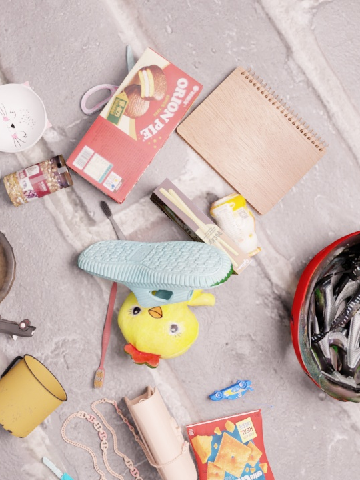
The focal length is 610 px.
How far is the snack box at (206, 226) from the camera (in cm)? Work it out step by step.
Edges: (156, 186), (244, 269)
Actual size ≈ 19.6 cm
Size in the image = √((244 − 156)² + (269 − 186)²) = 121 px
Distance from the camera = focal length × actual size ÷ size in the image = 610 × 19.6 ÷ 121 = 98.8 cm
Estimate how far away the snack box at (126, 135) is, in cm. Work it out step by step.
Edges: (176, 66), (91, 184)
Actual size ≈ 24.1 cm
Size in the image = √((176 − 91)² + (184 − 66)²) = 145 px
Distance from the camera = focal length × actual size ÷ size in the image = 610 × 24.1 ÷ 145 = 101.4 cm
